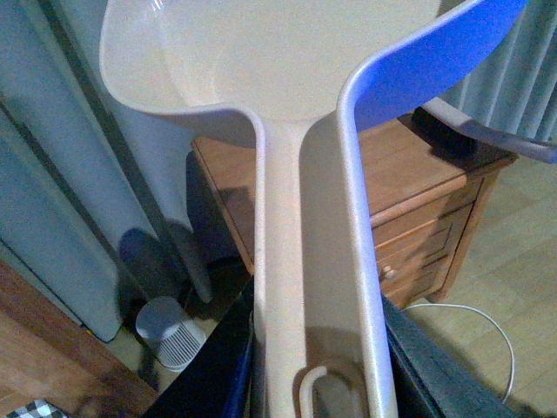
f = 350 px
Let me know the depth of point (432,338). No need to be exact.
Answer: Roughly 83 cm
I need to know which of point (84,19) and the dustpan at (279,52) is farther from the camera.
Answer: Point (84,19)
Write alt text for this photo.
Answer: A pale pinkish object with a long handle and a wide flared end fills the foreground, with wooden furniture with drawers and light blue-grey panels behind it.
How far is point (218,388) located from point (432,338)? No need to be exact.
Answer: Roughly 90 cm
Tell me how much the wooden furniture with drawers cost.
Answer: The photo doesn't show a price, so I can't tell what the wooden furniture cost.
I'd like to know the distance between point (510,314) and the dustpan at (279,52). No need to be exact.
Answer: Roughly 93 cm
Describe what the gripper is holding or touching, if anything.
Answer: The dark gripper at the bottom edge appears to be holding a pinkish-beige object by its long handle, which flares out wide at the far end.
